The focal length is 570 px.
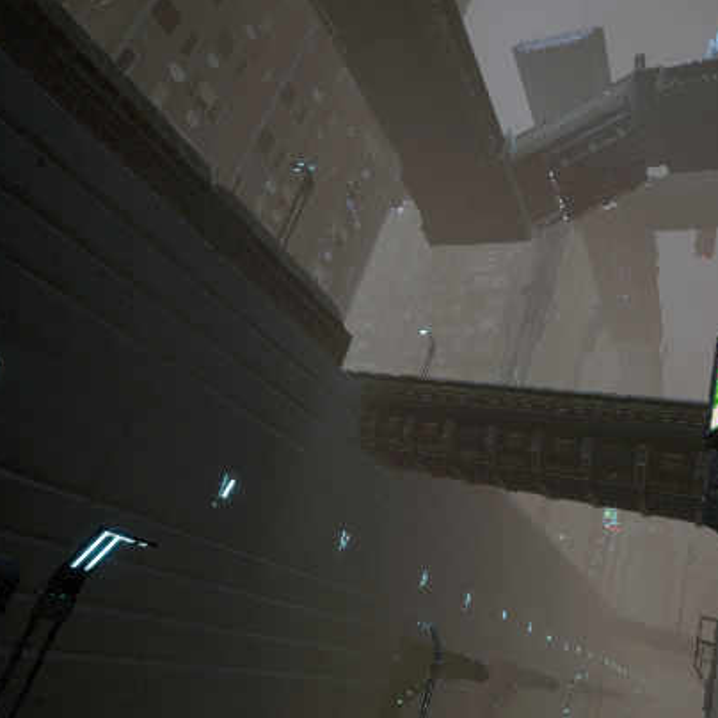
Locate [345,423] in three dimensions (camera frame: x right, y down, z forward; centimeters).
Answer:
(-35, 210, 1788)

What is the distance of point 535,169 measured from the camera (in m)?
27.8

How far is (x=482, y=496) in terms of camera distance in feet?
93.6

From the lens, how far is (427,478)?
2246cm

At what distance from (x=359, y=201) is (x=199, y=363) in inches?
925

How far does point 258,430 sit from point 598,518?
68.1 metres

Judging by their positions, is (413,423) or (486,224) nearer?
(413,423)

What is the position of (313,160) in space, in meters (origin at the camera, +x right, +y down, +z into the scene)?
(-2.33, -10.95, 33.50)

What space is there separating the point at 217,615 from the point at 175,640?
1.22 metres

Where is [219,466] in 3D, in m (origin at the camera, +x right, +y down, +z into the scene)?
(-3.35, 2.69, 14.21)

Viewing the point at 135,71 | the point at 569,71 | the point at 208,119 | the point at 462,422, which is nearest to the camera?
the point at 462,422

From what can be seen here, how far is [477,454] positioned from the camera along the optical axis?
15.8 metres

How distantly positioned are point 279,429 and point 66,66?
8.88 metres

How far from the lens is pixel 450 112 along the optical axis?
2595cm

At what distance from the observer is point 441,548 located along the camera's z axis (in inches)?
940

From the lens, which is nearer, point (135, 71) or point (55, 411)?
point (55, 411)

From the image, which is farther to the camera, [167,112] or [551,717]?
[551,717]

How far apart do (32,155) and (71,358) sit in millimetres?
3483

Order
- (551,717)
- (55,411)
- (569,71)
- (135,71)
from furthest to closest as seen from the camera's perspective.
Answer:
(551,717) → (569,71) → (135,71) → (55,411)

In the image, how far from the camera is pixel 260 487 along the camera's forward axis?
50.3 feet

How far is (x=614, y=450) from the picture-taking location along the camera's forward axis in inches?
538

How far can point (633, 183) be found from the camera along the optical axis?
26729 millimetres

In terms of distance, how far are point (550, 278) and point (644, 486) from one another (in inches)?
1258
